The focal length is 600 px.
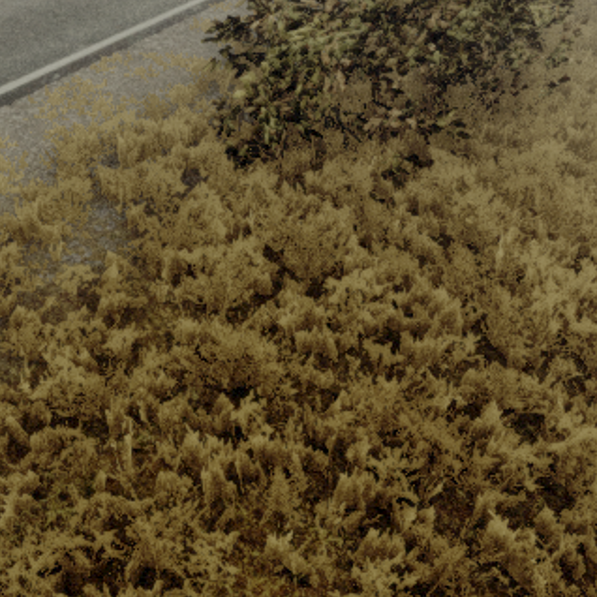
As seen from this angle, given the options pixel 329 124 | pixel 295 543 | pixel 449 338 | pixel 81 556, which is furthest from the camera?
pixel 329 124

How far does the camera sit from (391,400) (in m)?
4.75

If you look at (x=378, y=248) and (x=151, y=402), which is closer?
(x=151, y=402)

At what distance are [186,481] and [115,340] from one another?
1.38 m

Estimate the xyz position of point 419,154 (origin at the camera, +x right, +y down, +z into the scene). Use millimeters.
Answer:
(1570, -1954, 8192)

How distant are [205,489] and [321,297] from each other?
2.12 metres

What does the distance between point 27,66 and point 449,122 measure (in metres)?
6.41

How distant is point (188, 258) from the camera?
5.81 metres

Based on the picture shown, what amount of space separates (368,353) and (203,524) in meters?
2.04

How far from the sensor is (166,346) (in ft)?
18.2

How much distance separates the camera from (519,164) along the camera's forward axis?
746cm

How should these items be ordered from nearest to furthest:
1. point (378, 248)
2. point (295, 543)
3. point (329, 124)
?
point (295, 543) → point (378, 248) → point (329, 124)

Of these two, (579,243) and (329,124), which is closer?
(579,243)

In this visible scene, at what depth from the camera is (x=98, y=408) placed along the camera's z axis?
4663 millimetres

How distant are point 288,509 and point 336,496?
355mm

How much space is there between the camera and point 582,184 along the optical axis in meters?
7.31

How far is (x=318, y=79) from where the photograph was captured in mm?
6620

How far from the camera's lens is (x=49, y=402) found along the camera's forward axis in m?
4.86

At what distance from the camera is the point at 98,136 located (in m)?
7.65

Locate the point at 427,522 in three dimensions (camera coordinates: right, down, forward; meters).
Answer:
(0.80, 1.45, 4.50)

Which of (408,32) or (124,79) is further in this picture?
(124,79)

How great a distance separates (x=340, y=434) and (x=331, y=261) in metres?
1.66

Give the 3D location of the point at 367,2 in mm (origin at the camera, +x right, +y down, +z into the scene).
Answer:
(722, -3144, 6182)
